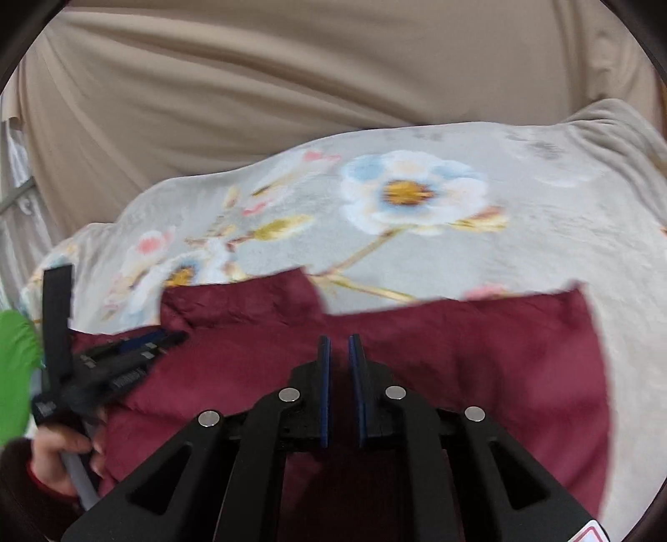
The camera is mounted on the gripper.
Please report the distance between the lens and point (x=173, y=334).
Approximately 208 mm.
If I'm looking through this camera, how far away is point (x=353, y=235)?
Approximately 266 mm.
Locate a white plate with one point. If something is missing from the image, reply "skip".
skip
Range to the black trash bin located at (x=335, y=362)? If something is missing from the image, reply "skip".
skip
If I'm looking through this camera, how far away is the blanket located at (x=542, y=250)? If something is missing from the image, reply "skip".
Approximately 186 mm.
